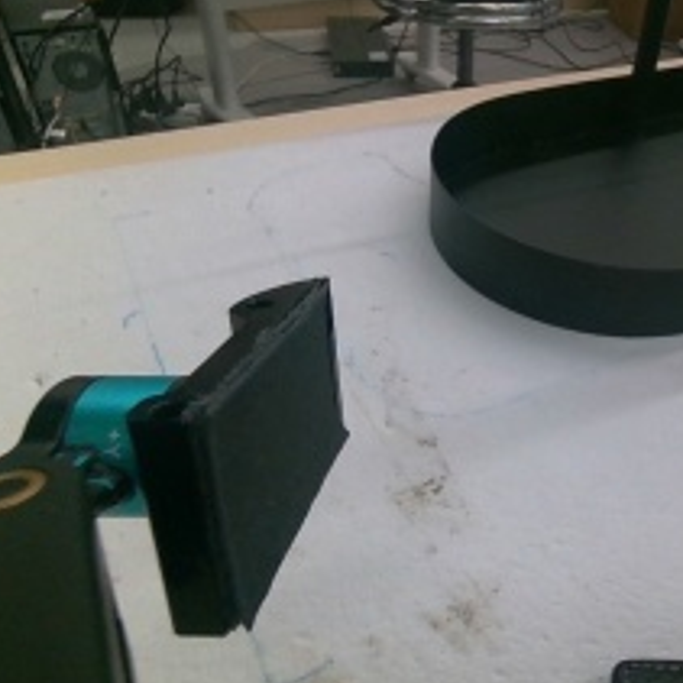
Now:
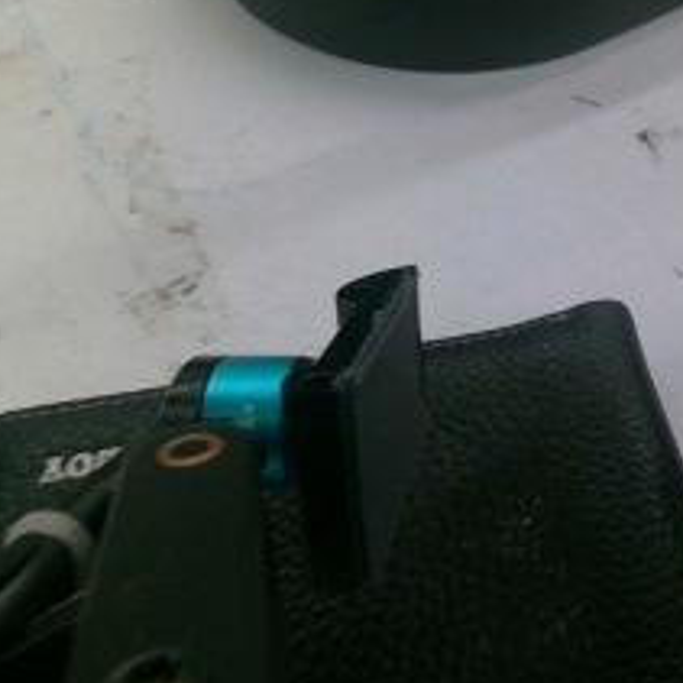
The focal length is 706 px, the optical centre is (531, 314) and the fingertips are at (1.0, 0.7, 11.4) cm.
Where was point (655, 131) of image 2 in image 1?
out of view
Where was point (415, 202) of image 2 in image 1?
[600, 435]
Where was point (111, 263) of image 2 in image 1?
[377, 465]
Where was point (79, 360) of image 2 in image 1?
[361, 538]
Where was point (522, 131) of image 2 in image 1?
[675, 386]
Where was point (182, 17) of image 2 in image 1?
[412, 279]
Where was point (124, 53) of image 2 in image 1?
[372, 303]
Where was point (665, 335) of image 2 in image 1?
out of view
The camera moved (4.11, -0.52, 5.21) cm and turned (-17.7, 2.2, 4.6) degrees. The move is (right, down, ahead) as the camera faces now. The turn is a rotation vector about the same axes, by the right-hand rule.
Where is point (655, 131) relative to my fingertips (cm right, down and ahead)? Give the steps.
Match in image 1: out of view, so can't triangulate
Depth ≈ 18.8 cm
Right of the camera = (x - centre x) · depth / focal length = (655 - 531) · 18.8 / 706 = 3.3 cm
Down from the camera = (y - centre y) · depth / focal length = (131 - 314) · 18.8 / 706 = -4.9 cm
Offset = (right, down, depth) - fingertips = (3.3, -4.9, 18.8) - (1.0, 0.7, 11.4) = (2.3, -5.6, 7.4) cm
If I closed now, would that point be between the fingertips? no
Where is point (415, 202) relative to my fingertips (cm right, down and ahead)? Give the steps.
Match in image 1: (600, 435)
Lens distortion: small
Without the rotation = (600, 435) rotated by (17.7, -2.2, -4.6) degrees = (573, 210)
Shift in x = 573 - 415 = 158 px
Pixels from centre = 573 - 531 = 42 px
Depth = (focal length · move right - pixels from centre · move ahead) / shift = (706 · 4.11 - 42 · 5.21) / 158 = (2901.66 - 218.82) / 158 = 2682.84 / 158 = 17.0 cm
Right of the camera = (x - centre x) · depth / focal length = (415 - 531) · 17.0 / 706 = -2.8 cm
Down from the camera = (y - centre y) · depth / focal length = (202 - 314) · 17.0 / 706 = -2.7 cm
Offset = (right, down, depth) - fingertips = (-2.8, -2.7, 17.0) - (1.0, 0.7, 11.4) = (-3.8, -3.4, 5.6) cm
If I closed now, would that point be between the fingertips? no
